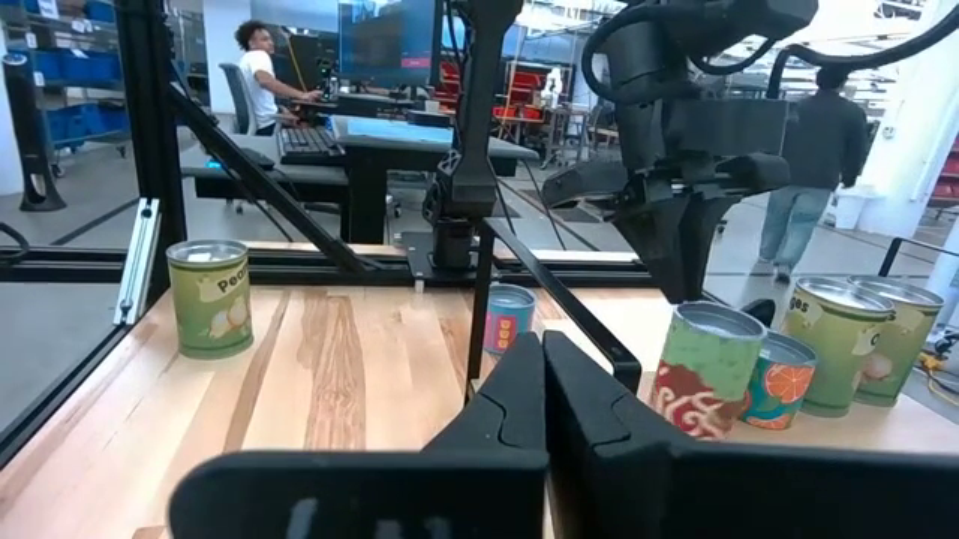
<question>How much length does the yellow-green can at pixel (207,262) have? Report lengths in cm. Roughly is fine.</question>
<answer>11 cm</answer>
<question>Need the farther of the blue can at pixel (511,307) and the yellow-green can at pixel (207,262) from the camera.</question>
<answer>the blue can</answer>
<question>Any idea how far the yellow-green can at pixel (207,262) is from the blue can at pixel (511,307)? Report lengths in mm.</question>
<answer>292 mm</answer>
